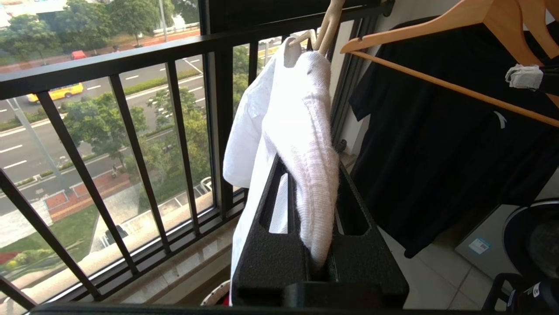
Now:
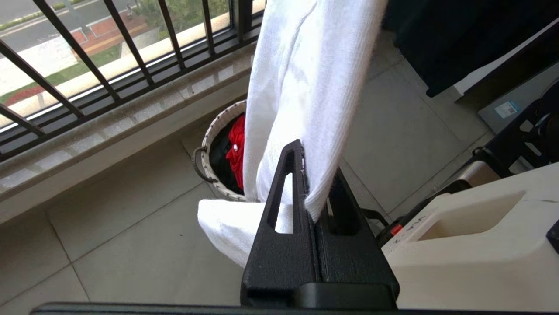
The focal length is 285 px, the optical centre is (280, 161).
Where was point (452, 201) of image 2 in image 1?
out of view
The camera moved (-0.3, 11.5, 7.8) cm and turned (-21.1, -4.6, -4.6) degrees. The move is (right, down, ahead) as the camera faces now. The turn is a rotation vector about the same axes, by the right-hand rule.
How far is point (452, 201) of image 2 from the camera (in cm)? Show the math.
In image 1: out of view, so can't triangulate
Depth by eye ≈ 38.1 cm
